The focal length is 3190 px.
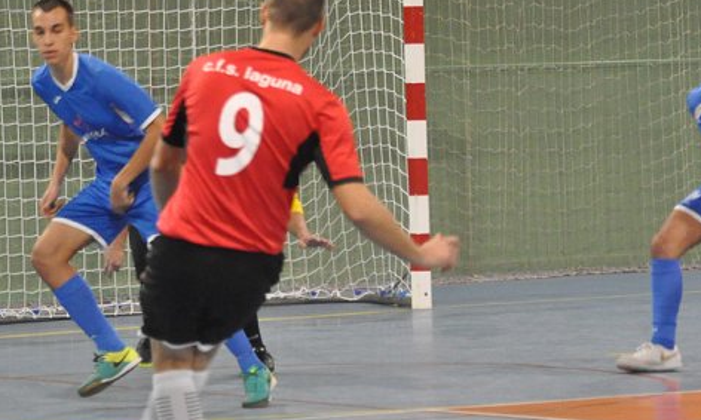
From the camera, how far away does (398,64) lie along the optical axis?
972 inches

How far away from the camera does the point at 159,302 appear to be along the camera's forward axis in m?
9.31

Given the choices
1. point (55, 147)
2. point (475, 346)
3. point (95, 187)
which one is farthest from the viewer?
point (55, 147)

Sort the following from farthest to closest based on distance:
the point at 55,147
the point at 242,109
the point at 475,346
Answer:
the point at 55,147 → the point at 475,346 → the point at 242,109

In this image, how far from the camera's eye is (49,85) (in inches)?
598

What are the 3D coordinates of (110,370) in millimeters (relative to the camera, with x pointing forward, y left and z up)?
(14930, 1122, -750)

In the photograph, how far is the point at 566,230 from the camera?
86.6ft

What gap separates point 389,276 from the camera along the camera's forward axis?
80.4 ft

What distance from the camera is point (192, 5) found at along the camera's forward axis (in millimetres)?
23235

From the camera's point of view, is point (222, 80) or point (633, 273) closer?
point (222, 80)

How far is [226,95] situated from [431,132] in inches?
639

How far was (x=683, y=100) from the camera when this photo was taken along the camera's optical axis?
88.3ft

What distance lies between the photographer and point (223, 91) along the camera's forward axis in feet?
30.0

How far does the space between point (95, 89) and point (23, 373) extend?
2522mm

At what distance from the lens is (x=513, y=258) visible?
26.0 m

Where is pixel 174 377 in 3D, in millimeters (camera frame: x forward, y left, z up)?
(9378, 517, -493)

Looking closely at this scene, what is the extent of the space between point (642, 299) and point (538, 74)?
4.20 meters

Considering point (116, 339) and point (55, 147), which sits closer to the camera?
point (116, 339)

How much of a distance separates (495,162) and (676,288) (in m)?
10.3

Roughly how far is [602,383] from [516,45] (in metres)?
11.1

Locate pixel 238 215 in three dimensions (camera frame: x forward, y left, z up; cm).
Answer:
(918, 32, -2)

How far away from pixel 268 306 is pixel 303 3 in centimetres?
1374

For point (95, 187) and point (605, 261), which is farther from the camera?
point (605, 261)
